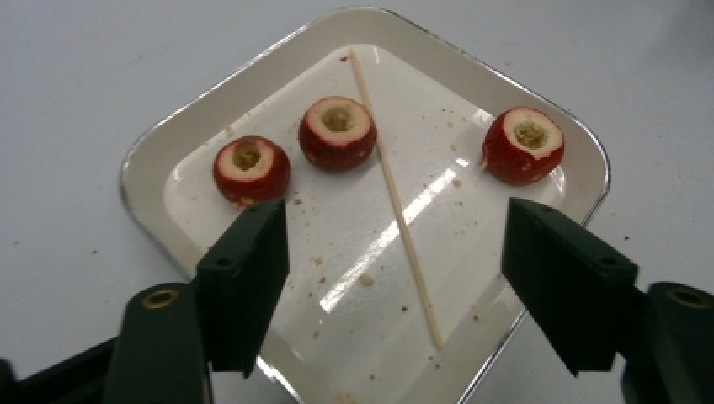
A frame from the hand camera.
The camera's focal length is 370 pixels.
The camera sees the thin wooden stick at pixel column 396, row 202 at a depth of 15 cm.
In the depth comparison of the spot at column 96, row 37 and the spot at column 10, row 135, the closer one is the spot at column 10, row 135.
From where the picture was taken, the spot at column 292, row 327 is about 13 cm away.
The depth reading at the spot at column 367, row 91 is 18 cm.
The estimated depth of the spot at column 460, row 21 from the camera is 21 cm.
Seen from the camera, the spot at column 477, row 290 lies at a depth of 13 cm.
